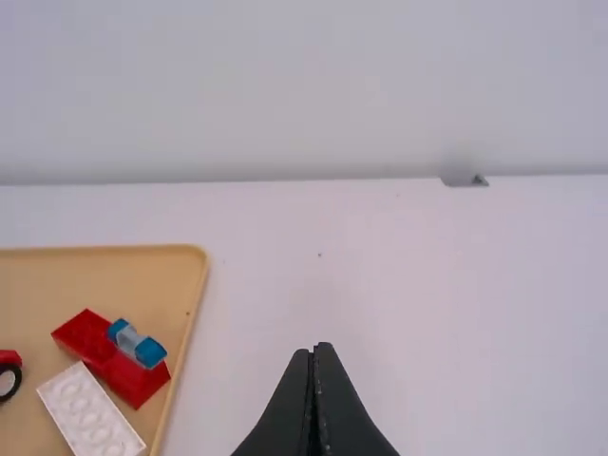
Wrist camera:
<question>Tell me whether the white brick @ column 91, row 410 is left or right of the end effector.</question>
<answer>Left</answer>
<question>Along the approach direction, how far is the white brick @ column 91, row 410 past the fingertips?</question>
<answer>3.9in</answer>
